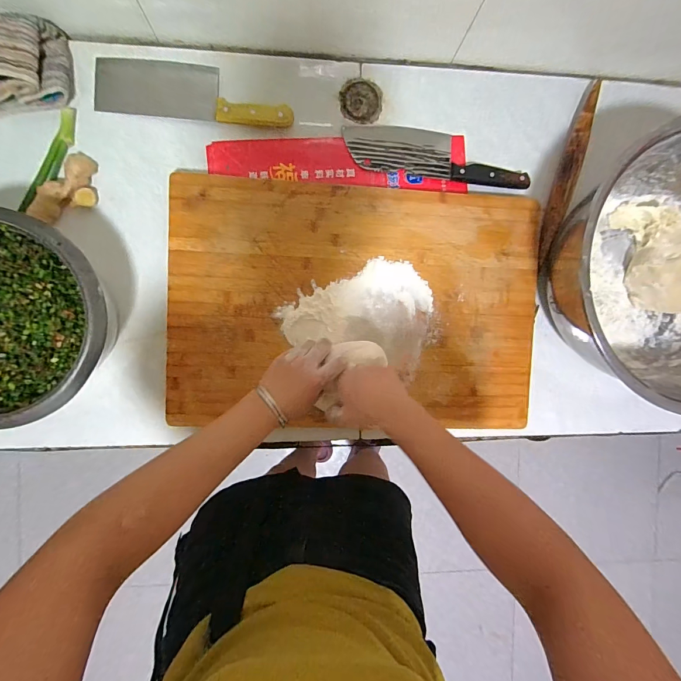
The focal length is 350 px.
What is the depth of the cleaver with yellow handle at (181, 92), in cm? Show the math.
Edges: (93, 92), (293, 111)
Physical size parallel to the image plane: about 29.8 cm
Size in the image = sqrt((293 - 93)^2 + (111 - 92)^2) = 201 px
Depth = focal length * physical size / size in the image = 350 * 29.8 / 201 = 51.9 cm
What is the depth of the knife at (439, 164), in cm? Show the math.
Edges: (347, 149), (527, 174)
Physical size parallel to the image plane: about 28.9 cm
Size in the image = sqrt((527 - 347)^2 + (174 - 149)^2) = 182 px
Depth = focal length * physical size / size in the image = 350 * 28.9 / 182 = 55.6 cm
